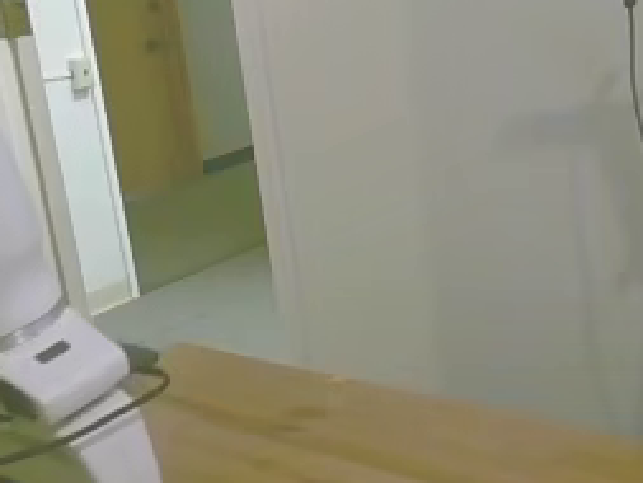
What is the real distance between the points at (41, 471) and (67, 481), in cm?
2.8
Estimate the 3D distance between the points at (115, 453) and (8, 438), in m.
0.106
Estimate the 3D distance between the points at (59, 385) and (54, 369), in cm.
1.4
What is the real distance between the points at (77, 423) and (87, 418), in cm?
0.7
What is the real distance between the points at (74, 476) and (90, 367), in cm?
7.3
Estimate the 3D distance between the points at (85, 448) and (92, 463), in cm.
1.0
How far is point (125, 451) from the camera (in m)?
0.573
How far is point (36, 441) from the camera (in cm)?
61.3
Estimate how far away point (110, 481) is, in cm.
56.5
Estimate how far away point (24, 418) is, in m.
0.568
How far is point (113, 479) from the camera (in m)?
0.566
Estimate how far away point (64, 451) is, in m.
0.592
